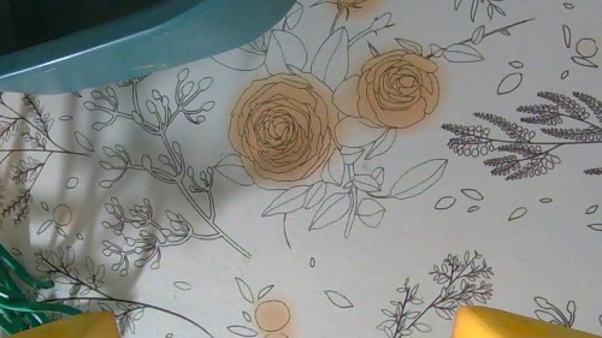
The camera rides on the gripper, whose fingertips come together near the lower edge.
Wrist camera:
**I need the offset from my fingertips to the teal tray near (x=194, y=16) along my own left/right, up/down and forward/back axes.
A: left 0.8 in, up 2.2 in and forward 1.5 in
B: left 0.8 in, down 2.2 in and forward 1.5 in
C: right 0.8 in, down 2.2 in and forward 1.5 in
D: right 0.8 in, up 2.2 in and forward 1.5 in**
A

